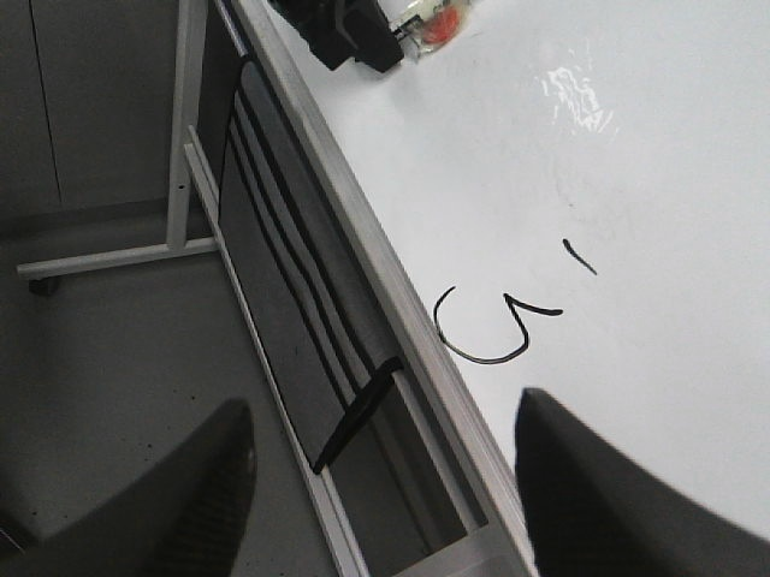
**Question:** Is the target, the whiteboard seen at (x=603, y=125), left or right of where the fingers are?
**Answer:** right

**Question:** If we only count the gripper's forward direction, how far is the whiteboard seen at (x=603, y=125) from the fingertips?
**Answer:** about 9.6 in

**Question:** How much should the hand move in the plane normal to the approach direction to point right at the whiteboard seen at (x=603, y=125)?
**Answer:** right: 4.9 in / up: 1.3 in

